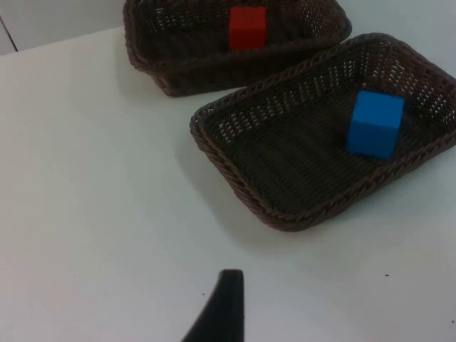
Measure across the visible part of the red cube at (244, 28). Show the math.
Real span ≈ 4.8 cm
Opposite edges: (229, 28), (266, 28)
Span in pixels = 266 - 229 = 37 px
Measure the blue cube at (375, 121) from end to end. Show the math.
Real span ≈ 6.8 cm
Opposite edges: (369, 155), (381, 94)
Span in pixels = √((381 - 369)² + (155 - 94)²) = 62 px
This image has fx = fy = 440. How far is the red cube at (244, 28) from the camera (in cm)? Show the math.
Distance from the camera = focal length · real span / span in pixels = 440 · 4.8 / 37 = 57.1 cm
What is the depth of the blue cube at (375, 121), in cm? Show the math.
Distance from the camera = focal length · real span / span in pixels = 440 · 6.8 / 62 = 48.3 cm
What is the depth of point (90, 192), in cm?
50.5
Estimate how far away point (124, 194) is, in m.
0.500
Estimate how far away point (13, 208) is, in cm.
49.5
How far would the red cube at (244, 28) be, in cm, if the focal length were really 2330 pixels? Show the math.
Distance from the camera = focal length · real span / span in pixels = 2330 · 4.8 / 37 = 302.3 cm
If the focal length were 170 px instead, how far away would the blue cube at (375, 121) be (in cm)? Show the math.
Distance from the camera = focal length · real span / span in pixels = 170 · 6.8 / 62 = 18.6 cm
